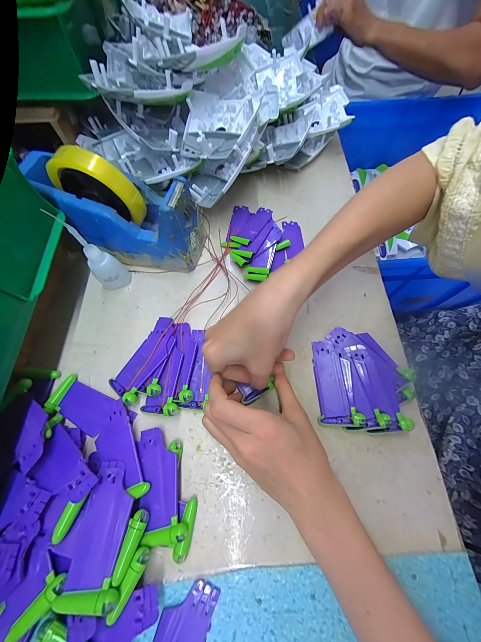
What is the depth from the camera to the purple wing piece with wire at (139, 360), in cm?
26.2
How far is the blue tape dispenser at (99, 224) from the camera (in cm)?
28.1
